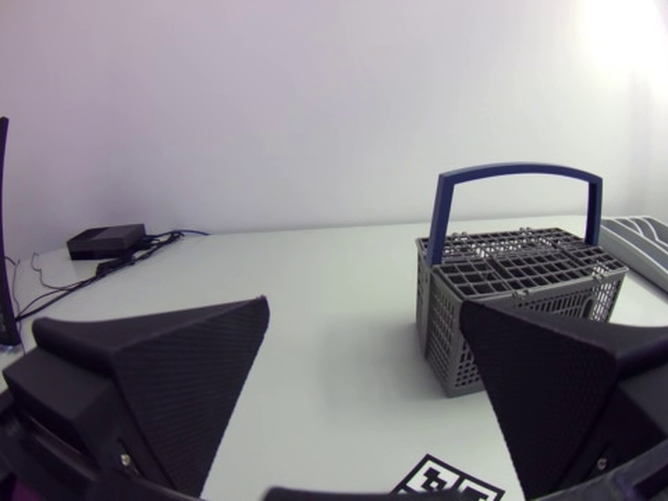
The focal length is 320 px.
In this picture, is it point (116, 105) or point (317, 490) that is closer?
point (317, 490)

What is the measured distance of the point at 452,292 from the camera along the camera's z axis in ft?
0.803

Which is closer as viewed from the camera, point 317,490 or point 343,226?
point 317,490

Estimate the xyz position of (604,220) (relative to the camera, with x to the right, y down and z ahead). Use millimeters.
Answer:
(653, -60, 556)

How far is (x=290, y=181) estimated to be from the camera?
768 millimetres

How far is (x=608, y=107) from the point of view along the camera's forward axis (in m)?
0.653

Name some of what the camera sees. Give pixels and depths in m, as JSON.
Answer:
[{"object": "basket", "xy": [448, 326], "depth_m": 0.260}]

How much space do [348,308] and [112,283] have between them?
504 mm

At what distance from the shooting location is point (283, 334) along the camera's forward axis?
1.320 ft

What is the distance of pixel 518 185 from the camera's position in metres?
0.769

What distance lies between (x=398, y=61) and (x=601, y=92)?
2.292 ft

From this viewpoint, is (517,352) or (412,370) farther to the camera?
(412,370)

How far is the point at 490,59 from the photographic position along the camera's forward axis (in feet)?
2.074

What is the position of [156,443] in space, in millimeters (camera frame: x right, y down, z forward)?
(-37, 40, 48)

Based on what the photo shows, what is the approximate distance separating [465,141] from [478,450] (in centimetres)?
71.7

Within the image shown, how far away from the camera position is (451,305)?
0.247 metres

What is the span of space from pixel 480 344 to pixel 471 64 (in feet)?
2.627

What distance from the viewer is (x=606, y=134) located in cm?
69.0
